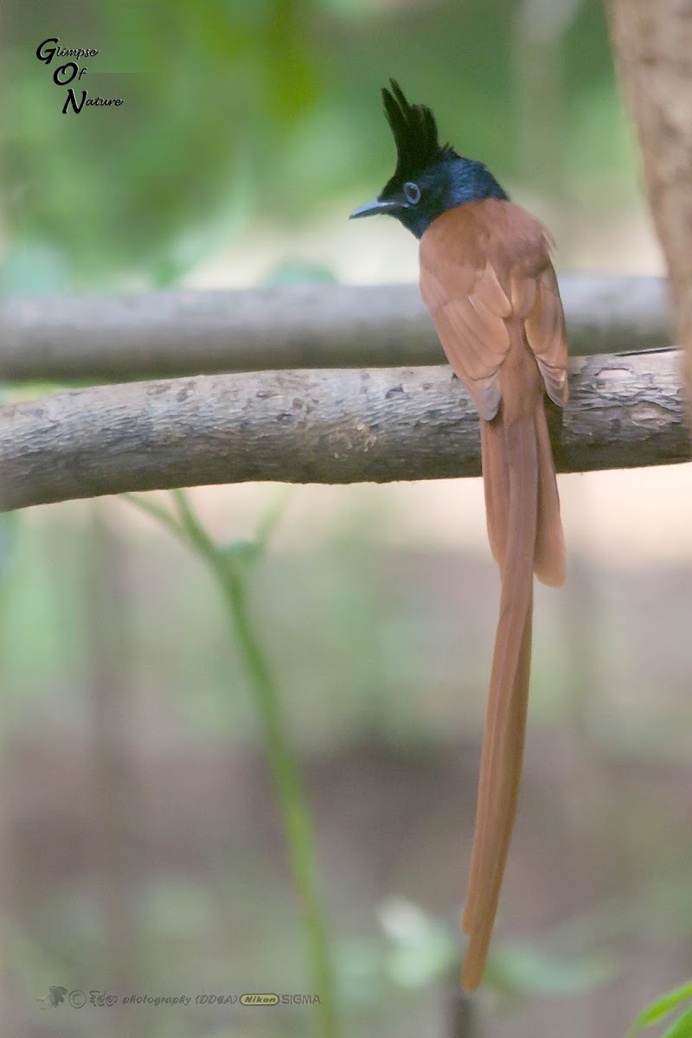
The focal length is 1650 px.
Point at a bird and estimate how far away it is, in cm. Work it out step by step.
Position in the image: (519, 458)
Endpoints: (426, 110), (482, 976)
Size in pixels = √((482 - 426)² + (976 - 110)²) = 868 px
Real size ≈ 34.0 cm
Distance from the camera = focal length · real size / size in pixels = 1650 · 34.0 / 868 = 64.6 cm
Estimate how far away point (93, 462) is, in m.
0.626
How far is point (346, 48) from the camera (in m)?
0.885
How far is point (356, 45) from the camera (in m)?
0.896
